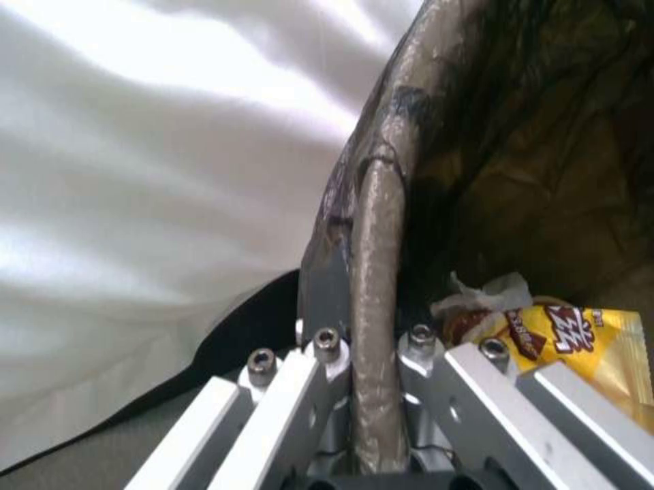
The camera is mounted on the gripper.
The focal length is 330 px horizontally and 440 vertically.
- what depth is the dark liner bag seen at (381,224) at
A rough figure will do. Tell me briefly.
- Somewhere near 0.10 m.
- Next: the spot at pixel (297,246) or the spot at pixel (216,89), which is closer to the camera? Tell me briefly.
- The spot at pixel (216,89) is nearer the lens.
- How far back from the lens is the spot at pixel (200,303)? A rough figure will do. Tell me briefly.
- Roughly 0.24 m from the viewpoint.
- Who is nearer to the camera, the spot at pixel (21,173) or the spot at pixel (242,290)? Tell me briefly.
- That's the spot at pixel (21,173).
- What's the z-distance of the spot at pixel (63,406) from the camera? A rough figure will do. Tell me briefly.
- Somewhere near 0.25 m.
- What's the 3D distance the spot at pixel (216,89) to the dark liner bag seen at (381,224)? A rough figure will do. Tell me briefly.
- About 0.13 m apart.
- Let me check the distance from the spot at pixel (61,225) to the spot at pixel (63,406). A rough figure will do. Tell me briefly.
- Around 0.13 m.
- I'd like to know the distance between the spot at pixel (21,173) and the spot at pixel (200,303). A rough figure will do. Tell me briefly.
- The distance is about 0.11 m.
